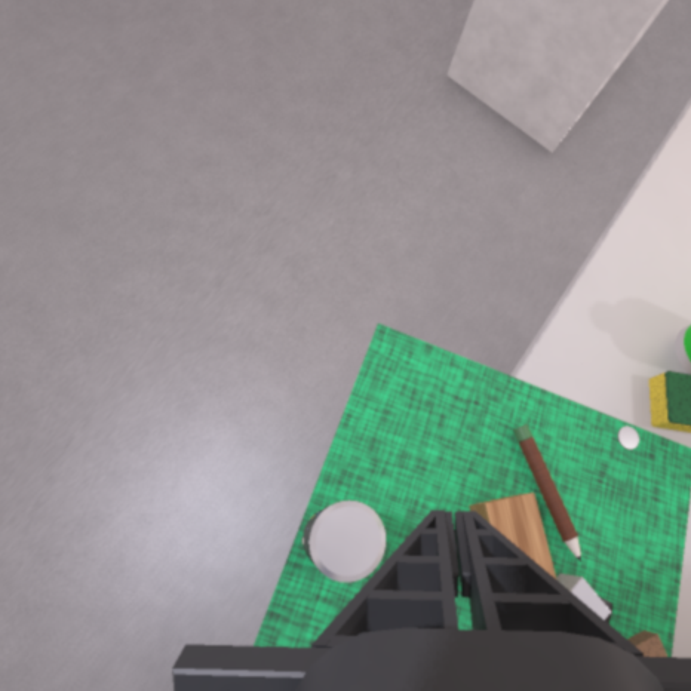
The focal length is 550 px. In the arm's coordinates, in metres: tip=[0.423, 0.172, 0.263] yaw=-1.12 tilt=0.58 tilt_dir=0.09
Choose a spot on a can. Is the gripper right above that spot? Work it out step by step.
Can: pixel (344, 540)
Where the gripper would land: (347, 525)
Offset right in the picture ~ -0.002 m
Offset up in the picture ~ -0.010 m
Picture right, in the arm's axes = (cos(yaw), sin(yaw)) = (cos(-1.12), sin(-1.12)) = (0.436, -0.900)
Picture up, in the arm's axes = (-sin(yaw), cos(yaw)) = (0.900, 0.436)
Move = offset right * picture right + offset up * picture up = -0.002 * (0.436, -0.900) + (-0.010) * (0.900, 0.436) = (-0.010, -0.003) m
New position = tip + move = (0.423, 0.172) + (-0.010, -0.003) = (0.413, 0.169) m
Distance to move = sqrt((-0.010)**2 + (-0.003)**2) = 0.010 m
Lined up (within 0.02 m)? 0.010 < 0.02, so yes
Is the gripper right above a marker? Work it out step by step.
Marker: pixel (547, 488)
Where the gripper would land: (347, 525)
Offset right in the picture ~ 0.210 m
Offset up in the picture ~ 0.039 m
Picture right, in the arm's axes = (cos(yaw), sin(yaw)) = (cos(-1.12), sin(-1.12)) = (0.436, -0.900)
Picture up, in the arm's axes = (-sin(yaw), cos(yaw)) = (0.900, 0.436)
Move = offset right * picture right + offset up * picture up = 0.210 * (0.436, -0.900) + 0.039 * (0.900, 0.436) = (0.127, -0.172) m
New position = tip + move = (0.423, 0.172) + (0.127, -0.172) = (0.550, 0.000) m
Distance to move = sqrt(0.127**2 + (-0.172)**2) = 0.214 m
Lined up (within 0.02 m)? 0.214 >= 0.02, so no
